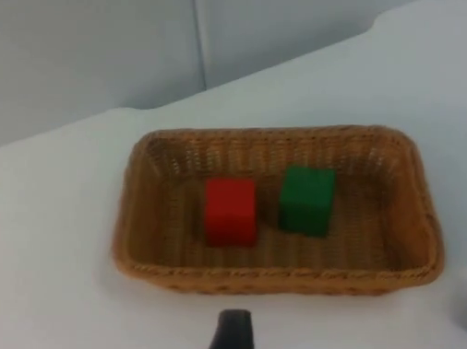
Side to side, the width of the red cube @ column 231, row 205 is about 5 cm.
